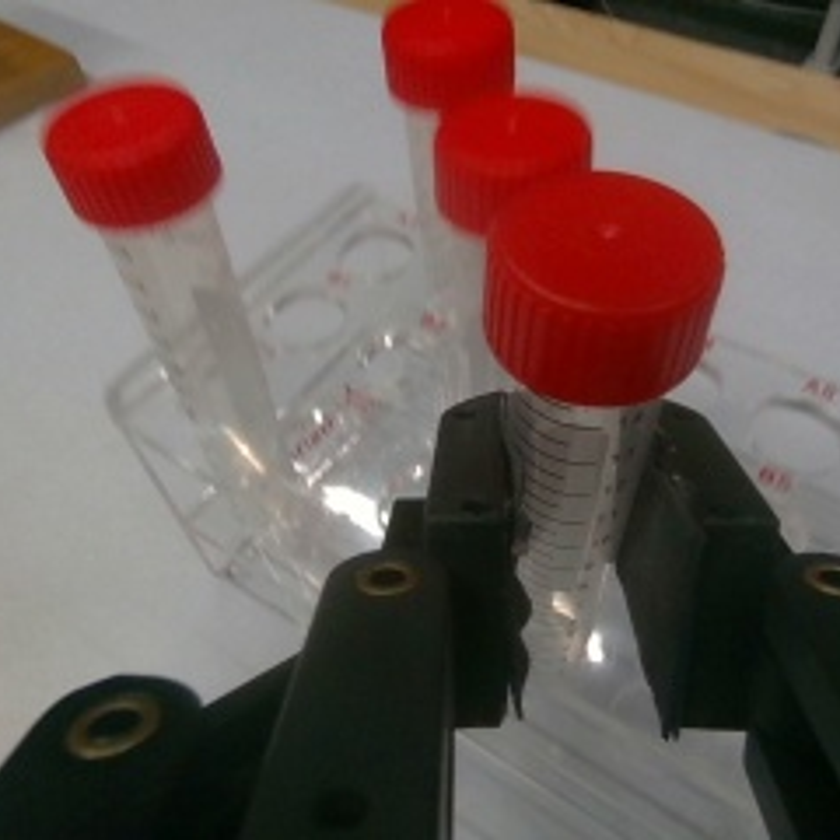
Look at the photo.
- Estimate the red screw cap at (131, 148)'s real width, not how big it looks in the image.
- 2.0 centimetres
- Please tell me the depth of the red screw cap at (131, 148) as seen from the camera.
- 9.6 centimetres
